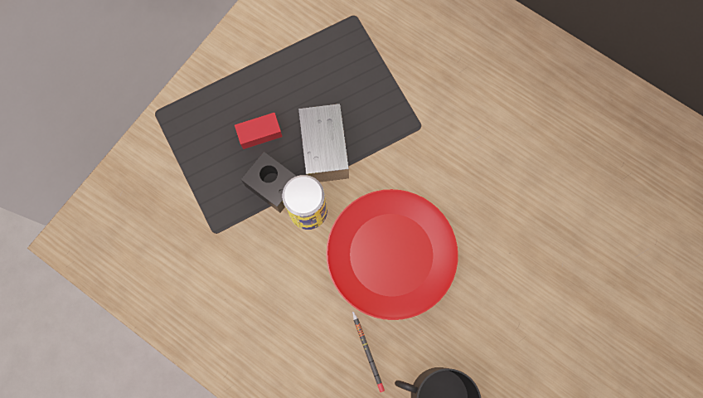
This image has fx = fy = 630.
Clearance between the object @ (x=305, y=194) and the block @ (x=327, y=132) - 1.8cm
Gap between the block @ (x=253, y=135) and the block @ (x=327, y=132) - 3.7cm
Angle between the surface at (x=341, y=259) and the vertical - 70°
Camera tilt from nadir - 14°
